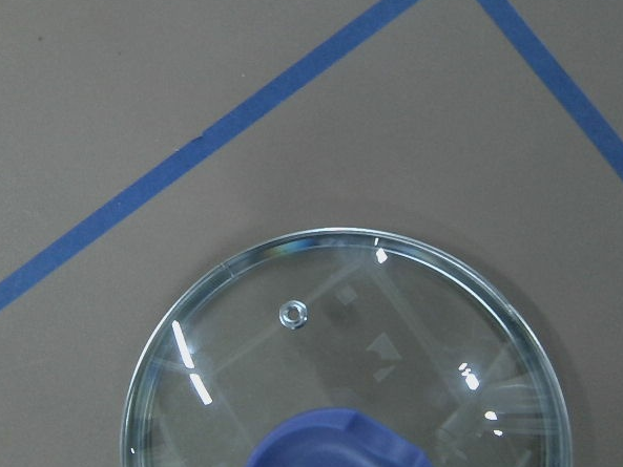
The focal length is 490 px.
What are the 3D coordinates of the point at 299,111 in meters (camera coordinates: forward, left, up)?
(0.209, 0.005, 0.052)

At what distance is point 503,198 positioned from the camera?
0.665 ft

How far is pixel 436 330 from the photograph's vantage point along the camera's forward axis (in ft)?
0.662

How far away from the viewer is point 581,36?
20.3 centimetres

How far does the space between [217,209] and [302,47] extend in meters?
0.079

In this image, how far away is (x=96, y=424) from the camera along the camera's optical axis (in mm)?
210

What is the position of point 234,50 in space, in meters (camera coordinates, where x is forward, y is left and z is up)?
(0.211, 0.033, 0.079)

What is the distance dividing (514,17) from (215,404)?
207 millimetres

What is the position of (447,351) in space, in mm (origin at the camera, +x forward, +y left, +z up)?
(201, -56, -49)

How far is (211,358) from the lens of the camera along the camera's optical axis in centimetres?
20.7

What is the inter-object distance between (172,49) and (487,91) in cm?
13.7

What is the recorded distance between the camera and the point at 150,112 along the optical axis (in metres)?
0.213

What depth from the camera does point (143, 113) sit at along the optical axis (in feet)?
0.699

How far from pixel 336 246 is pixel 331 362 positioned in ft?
0.160

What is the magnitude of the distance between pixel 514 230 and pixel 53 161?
0.658ft

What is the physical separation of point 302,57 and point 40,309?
0.518ft

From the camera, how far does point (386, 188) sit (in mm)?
206

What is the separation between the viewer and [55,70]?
0.216m
